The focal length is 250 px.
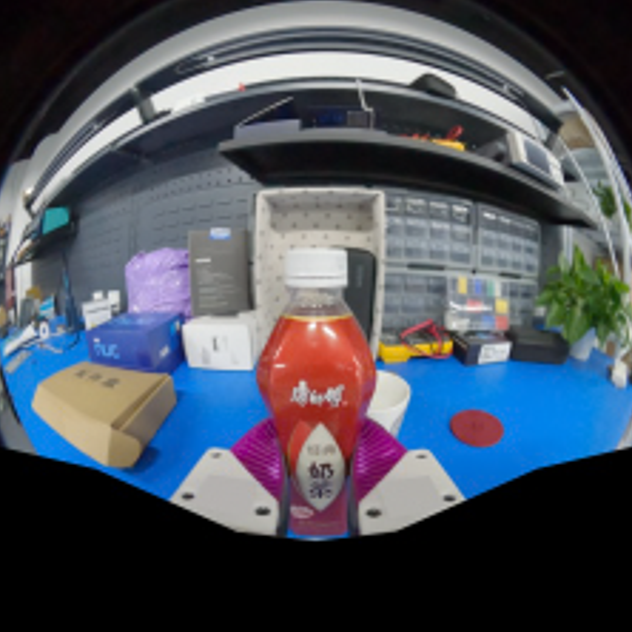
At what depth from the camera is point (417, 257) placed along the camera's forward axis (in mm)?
551

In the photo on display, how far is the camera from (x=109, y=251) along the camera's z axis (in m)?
0.754

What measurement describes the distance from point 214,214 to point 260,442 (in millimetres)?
776

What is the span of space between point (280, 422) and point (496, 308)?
627mm

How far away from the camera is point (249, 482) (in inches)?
2.85

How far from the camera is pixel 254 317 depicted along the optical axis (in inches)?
20.57

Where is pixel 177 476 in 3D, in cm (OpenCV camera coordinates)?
(-15.4, 17.9, 19.8)

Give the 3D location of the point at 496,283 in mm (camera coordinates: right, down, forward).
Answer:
(463, -83, 509)

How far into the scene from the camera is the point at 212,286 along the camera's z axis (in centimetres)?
52.0

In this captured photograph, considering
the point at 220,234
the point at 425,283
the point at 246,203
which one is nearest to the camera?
the point at 220,234

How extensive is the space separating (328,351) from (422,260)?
545mm

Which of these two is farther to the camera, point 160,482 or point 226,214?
point 226,214

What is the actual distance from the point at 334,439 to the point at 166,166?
0.994m

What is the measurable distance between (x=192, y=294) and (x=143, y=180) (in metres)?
0.641

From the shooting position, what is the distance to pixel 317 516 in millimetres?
118

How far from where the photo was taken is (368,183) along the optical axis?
65.4 centimetres

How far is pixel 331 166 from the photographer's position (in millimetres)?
552

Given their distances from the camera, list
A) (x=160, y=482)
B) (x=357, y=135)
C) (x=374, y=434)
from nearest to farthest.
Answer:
(x=374, y=434), (x=160, y=482), (x=357, y=135)

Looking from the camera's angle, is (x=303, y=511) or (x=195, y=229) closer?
(x=303, y=511)

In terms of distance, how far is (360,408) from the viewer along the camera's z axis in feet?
0.326

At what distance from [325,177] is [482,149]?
0.477m

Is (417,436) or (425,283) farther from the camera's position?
(425,283)

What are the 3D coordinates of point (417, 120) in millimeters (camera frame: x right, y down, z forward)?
(306, -592, 525)
